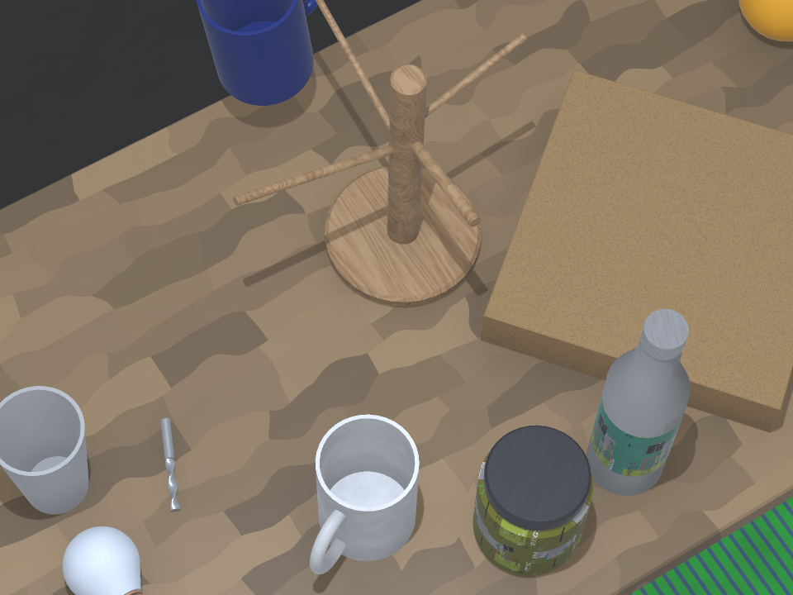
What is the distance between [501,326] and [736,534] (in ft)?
3.111

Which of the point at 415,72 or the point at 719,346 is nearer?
the point at 415,72

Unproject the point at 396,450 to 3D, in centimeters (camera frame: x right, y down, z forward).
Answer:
(0.0, 11.3, 144.2)

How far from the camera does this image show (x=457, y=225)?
1.585 metres

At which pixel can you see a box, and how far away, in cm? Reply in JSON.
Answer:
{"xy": [654, 241], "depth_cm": 154.5}

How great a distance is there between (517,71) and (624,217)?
0.622ft

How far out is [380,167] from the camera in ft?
5.288

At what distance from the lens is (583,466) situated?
1392mm

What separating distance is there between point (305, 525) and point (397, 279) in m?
0.215

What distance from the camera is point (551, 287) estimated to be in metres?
1.526

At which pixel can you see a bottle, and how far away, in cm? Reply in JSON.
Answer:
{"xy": [641, 408], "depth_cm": 136.4}

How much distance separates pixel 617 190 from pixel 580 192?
1.18 inches

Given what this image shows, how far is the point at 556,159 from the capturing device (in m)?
1.578

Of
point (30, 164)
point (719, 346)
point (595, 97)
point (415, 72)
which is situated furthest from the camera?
point (30, 164)

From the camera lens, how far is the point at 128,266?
1.580 meters

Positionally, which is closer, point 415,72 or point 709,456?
point 415,72

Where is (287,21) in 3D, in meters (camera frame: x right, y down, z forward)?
(-0.082, -0.210, 1.487)

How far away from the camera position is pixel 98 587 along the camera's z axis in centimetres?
141.1

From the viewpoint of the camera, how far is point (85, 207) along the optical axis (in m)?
1.603
